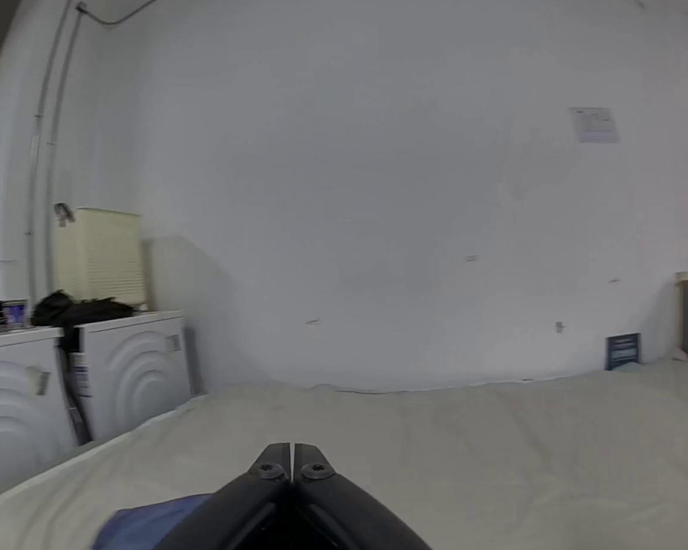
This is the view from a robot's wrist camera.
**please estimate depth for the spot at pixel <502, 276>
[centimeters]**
The camera sees the spot at pixel <502, 276> at a depth of 119.5 cm.

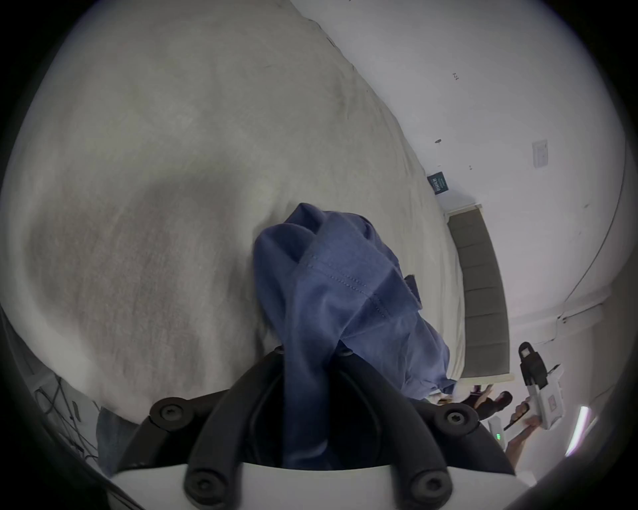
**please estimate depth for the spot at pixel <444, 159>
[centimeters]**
The camera sees the spot at pixel <444, 159> at a depth of 94.3 cm.

